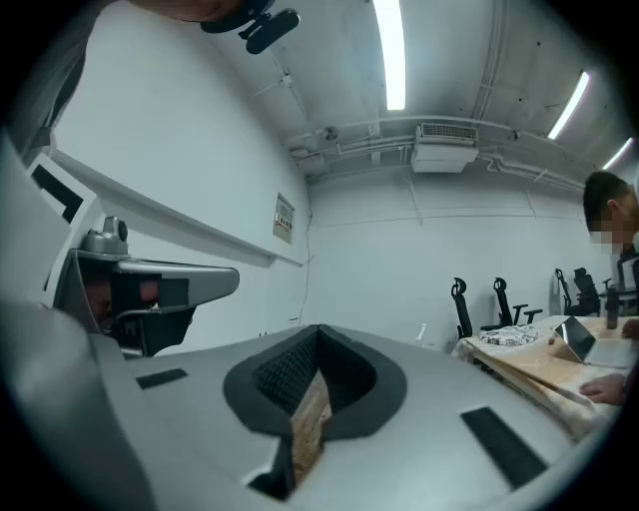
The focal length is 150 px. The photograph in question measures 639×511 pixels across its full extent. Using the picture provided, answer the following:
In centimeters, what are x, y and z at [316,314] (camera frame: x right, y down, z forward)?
(-6.0, 87.5, 205.0)

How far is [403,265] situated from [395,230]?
50.8cm

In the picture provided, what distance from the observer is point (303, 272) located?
2.191 meters

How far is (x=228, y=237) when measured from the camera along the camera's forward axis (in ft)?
3.499

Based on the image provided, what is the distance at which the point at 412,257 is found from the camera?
5.886 ft

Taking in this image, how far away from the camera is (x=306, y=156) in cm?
193.0

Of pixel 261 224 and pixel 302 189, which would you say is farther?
pixel 302 189

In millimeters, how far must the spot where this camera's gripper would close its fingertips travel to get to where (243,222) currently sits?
1238

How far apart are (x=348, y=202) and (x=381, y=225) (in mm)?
630

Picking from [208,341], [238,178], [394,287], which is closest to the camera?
[208,341]

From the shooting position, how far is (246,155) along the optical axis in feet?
3.704

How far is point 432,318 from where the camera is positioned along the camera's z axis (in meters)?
1.542

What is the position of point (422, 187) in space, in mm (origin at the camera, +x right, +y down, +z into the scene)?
(1552, -1007, 1908)

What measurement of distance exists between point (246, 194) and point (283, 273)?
96.8cm

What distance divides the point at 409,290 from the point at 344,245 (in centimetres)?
107.4

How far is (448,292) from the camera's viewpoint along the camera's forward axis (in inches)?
60.61

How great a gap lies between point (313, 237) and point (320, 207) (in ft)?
1.715

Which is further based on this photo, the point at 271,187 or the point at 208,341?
the point at 271,187

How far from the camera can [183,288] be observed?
0.084 m

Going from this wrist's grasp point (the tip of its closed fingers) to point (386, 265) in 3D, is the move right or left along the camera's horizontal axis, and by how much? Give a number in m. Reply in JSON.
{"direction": "right", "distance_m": 0.890}

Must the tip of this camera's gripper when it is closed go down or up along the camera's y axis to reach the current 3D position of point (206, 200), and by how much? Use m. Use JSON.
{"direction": "up", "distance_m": 0.404}

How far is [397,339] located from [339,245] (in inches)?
59.27

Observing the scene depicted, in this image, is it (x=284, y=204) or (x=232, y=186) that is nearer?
(x=232, y=186)

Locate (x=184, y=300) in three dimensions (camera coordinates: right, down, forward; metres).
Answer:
(-0.099, 0.035, 0.085)

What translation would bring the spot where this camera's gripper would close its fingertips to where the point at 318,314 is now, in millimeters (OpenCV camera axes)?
(-24, 819, 1935)

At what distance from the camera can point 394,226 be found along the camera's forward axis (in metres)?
1.957

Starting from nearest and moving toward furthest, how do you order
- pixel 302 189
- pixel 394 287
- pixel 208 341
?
pixel 208 341
pixel 394 287
pixel 302 189
